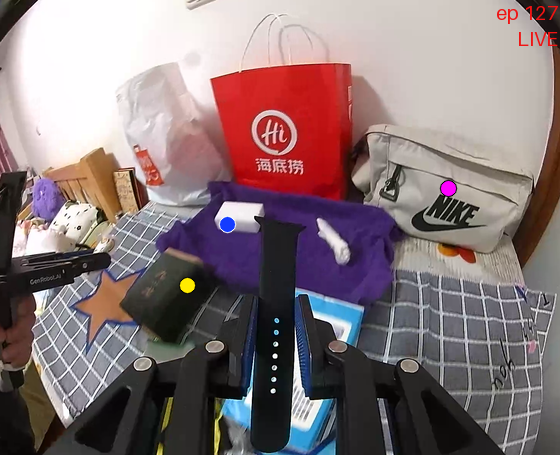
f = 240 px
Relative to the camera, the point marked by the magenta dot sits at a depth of 29.8 centimeters.
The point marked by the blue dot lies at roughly 42.0 centimeters from the camera.
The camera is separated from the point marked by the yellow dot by 28.6 centimeters.
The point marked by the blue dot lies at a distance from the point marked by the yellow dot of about 16.0 centimeters.
